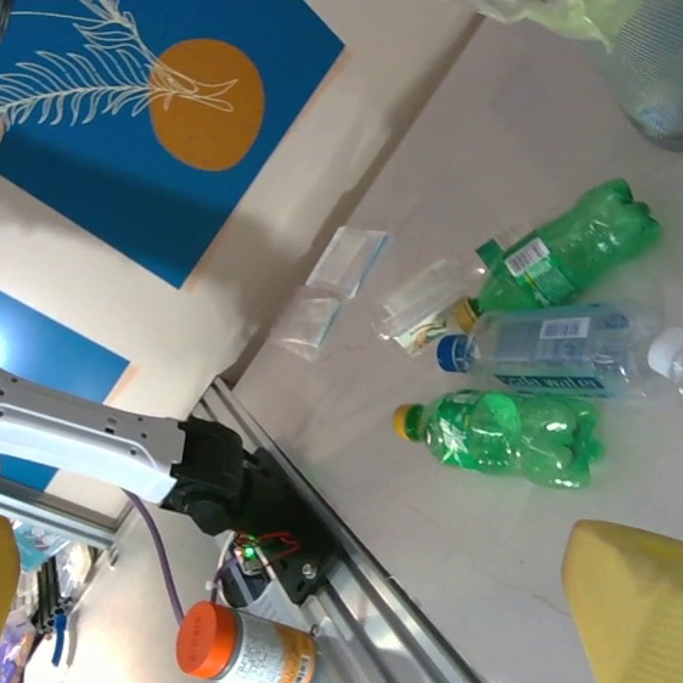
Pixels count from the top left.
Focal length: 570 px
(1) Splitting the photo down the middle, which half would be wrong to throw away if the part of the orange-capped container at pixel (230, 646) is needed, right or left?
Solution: Left.
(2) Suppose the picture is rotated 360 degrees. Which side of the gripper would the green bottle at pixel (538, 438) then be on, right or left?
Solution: Right.
